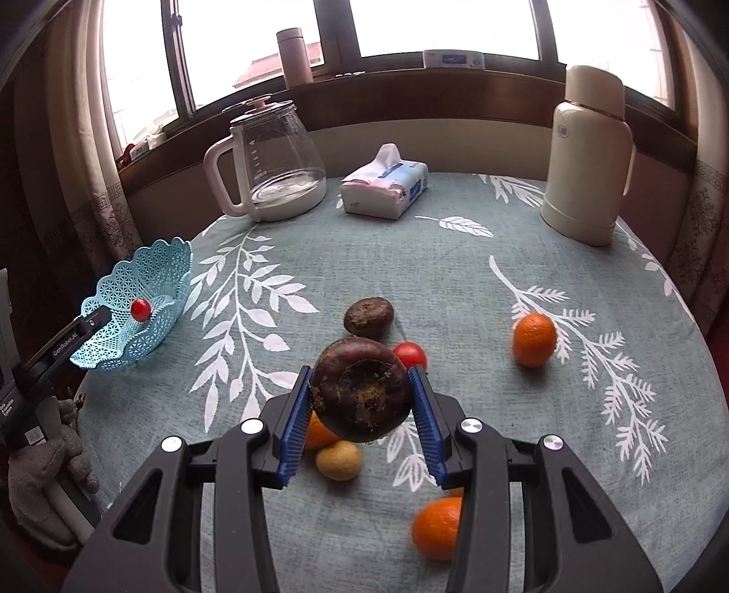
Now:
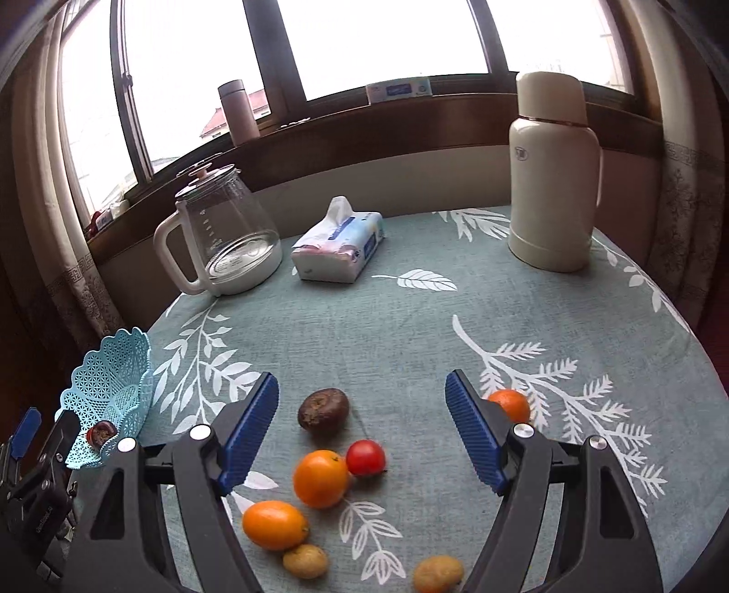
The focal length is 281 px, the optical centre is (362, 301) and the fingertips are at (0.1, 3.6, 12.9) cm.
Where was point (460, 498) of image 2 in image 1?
[493, 409]
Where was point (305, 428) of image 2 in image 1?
[351, 330]
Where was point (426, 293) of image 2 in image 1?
[465, 235]
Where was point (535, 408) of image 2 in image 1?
[558, 342]
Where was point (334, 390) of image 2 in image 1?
[380, 298]
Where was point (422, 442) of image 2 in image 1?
[458, 354]
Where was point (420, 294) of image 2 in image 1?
[460, 235]
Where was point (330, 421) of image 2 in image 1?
[377, 322]
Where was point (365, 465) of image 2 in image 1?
[409, 363]
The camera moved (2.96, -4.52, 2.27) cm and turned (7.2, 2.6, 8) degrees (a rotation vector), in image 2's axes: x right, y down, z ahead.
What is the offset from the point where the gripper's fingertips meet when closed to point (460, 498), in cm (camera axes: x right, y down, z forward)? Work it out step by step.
Match in image 1: (493, 409)
Lens distortion: too large to triangulate
Depth by eye ≈ 14.0 cm
Right of the camera ≈ 6.4 cm
Down from the camera ≈ 12.7 cm
From the fingertips = (right, down, depth) - fingertips = (6.4, 12.7, 14.0) - (0.1, 3.6, 12.9) = (6.3, 9.1, 1.1) cm
Between the fingers? no
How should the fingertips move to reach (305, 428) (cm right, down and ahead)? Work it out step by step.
Match in image 1: (351, 330)
Lens distortion: too large to triangulate
Depth by eye ≈ 19.6 cm
Right of the camera ≈ -4.3 cm
Down from the camera ≈ 9.7 cm
From the fingertips = (right, down, depth) - fingertips = (-4.3, 9.7, 19.6) - (0.1, 3.6, 12.9) = (-4.4, 6.1, 6.7) cm
Between the fingers? no
